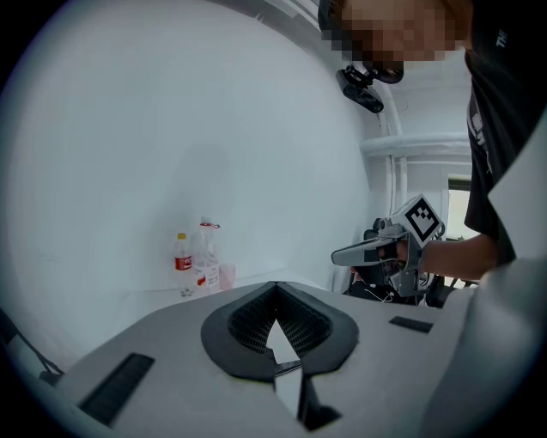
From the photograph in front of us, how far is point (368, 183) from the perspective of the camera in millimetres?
1652

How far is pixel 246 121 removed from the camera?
1.700 feet

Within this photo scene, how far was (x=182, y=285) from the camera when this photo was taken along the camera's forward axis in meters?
0.425

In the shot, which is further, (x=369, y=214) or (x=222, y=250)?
(x=369, y=214)

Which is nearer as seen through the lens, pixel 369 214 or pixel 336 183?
pixel 336 183

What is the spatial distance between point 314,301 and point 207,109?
67.7 cm

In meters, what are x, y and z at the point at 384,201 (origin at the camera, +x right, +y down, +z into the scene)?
(1.667, -0.267, 1.593)

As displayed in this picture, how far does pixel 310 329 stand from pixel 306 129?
992 mm

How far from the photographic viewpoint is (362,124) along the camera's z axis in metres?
1.468

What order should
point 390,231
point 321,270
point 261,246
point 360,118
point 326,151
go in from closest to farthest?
point 390,231 < point 261,246 < point 326,151 < point 321,270 < point 360,118

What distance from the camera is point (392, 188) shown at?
4.429ft

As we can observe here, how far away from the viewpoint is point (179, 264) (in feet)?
1.265

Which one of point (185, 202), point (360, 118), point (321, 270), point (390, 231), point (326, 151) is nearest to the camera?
point (390, 231)

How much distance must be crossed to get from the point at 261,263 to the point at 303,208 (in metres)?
0.423

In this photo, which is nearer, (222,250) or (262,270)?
(222,250)

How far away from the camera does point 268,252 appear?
0.681 m

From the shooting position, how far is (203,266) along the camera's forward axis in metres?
0.395

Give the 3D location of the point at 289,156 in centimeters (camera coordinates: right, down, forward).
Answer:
(9.3, -35.8, 69.7)

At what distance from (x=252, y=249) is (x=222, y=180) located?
344mm

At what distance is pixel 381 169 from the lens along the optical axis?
1.591 meters

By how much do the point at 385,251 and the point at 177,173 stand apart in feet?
1.998

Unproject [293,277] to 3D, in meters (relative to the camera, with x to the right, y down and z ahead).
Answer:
(0.107, 0.321, 0.665)

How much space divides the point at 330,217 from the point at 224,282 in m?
0.902
